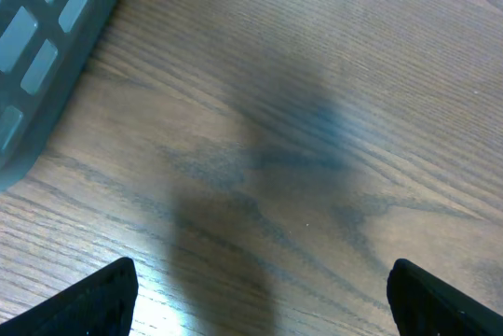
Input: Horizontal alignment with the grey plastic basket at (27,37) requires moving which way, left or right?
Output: left
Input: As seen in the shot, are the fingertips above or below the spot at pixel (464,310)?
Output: above
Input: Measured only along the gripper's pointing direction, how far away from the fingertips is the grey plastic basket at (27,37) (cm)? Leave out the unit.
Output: 7.2
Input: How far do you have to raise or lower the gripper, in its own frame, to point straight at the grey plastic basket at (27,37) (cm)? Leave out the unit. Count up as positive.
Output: 6.6
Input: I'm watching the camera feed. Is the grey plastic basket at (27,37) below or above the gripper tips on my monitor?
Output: above
